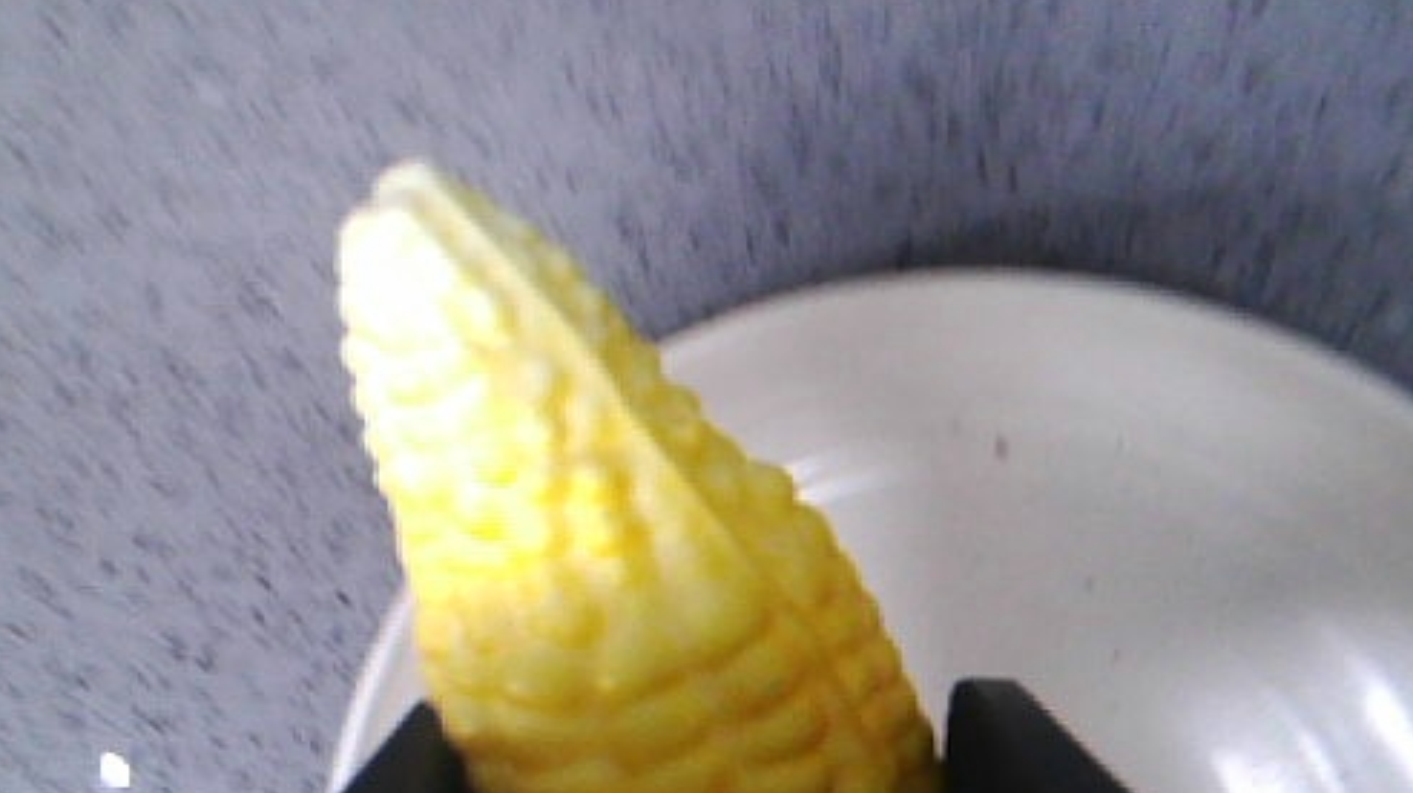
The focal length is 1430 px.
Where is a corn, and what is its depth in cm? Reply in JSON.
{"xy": [679, 705], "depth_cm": 10.0}
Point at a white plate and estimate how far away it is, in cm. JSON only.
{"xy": [1351, 653], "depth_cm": 20.4}
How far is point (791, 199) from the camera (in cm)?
23.5
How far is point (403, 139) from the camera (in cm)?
25.5
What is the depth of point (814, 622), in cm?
10.5
